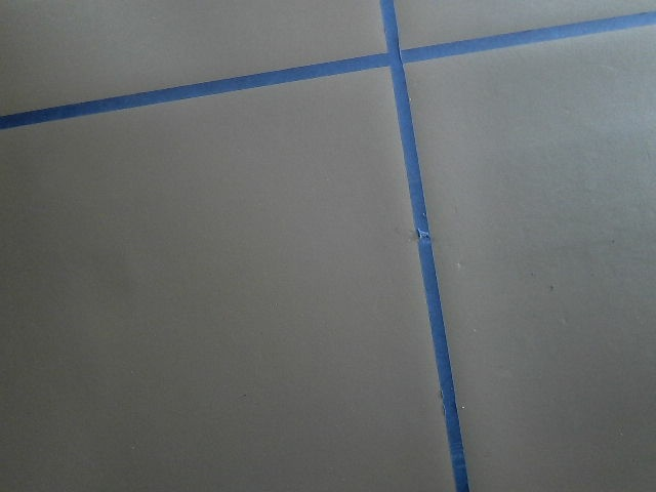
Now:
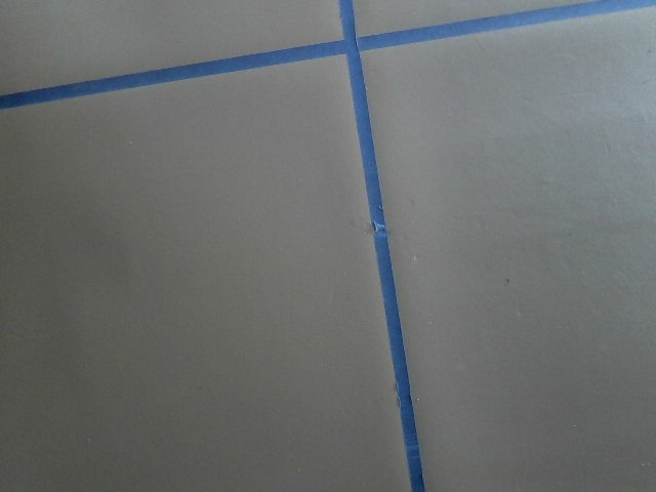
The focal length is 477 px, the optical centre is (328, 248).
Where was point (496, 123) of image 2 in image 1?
[538, 132]
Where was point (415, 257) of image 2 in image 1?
[459, 265]
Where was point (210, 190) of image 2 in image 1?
[256, 198]
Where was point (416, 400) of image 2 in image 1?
[461, 408]
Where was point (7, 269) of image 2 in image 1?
[55, 276]
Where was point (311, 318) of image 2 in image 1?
[355, 325]
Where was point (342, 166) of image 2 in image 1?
[387, 175]
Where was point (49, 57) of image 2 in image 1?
[101, 71]
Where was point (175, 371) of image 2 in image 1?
[220, 379]
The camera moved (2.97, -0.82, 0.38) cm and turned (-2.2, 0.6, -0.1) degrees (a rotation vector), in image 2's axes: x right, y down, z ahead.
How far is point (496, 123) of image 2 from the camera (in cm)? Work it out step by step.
Match in image 1: (538, 132)
Lens distortion: small
With the camera's turn undone = (538, 132) rotated by (2.2, -0.6, 0.1) degrees = (534, 113)
Disparity in x = 534 - 496 = 38 px
Pixels from centre = 534 - 328 = 206 px
Depth = (focal length * move right - pixels from centre * move ahead) / disparity = (477 * 2.97 - 206 * 0.38) / 38 = (1416.69 - 78.28) / 38 = 1338.41 / 38 = 35.2 cm
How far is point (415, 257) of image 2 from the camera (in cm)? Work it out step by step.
Match in image 1: (459, 265)
Lens distortion: small
With the camera's turn undone = (459, 265) rotated by (2.2, -0.6, 0.1) degrees = (454, 247)
Disparity in x = 454 - 415 = 39 px
Pixels from centre = 454 - 328 = 126 px
Depth = (focal length * move right - pixels from centre * move ahead) / disparity = (477 * 2.97 - 126 * 0.38) / 39 = (1416.69 - 47.88) / 39 = 1368.81 / 39 = 35.1 cm
